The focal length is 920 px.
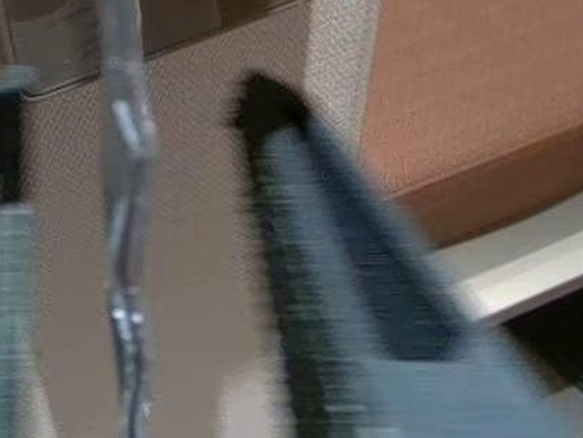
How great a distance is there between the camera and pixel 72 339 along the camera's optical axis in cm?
24.7

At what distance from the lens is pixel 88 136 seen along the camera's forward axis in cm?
19.4

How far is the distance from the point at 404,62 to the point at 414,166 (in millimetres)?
94

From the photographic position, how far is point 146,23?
15.9 centimetres

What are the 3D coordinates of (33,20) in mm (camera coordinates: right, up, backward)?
(-43, 33, -147)

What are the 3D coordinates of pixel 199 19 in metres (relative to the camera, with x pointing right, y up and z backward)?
(-0.017, 0.036, -0.167)

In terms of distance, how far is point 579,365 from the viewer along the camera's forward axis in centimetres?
103.2

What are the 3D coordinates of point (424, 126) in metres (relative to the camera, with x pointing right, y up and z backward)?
(0.080, 0.060, -0.624)

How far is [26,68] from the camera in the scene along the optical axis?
0.506ft

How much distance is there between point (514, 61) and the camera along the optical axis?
0.67m

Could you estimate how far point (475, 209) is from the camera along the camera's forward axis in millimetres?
645

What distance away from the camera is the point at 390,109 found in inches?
24.85

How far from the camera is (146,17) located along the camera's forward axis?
15.8cm
